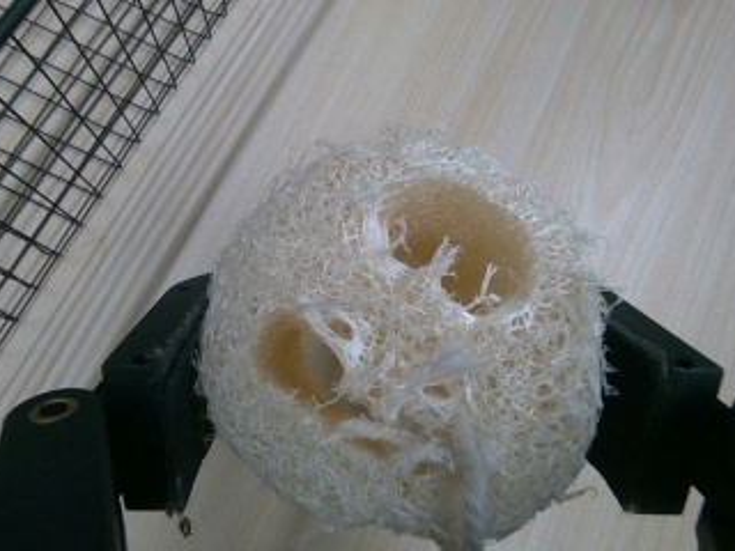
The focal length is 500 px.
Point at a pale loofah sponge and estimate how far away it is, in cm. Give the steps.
Pixel: (403, 352)
Endpoints: (213, 297), (602, 375)
Size in the image = sqrt((602 - 213)**2 + (375 - 297)**2) = 397 px
Actual size ~ 5.1 cm
Distance from the camera = focal length * actual size / size in the image = 500 * 5.1 / 397 = 6.4 cm
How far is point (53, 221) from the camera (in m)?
0.186
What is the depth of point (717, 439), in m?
0.066
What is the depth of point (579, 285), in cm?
6.1
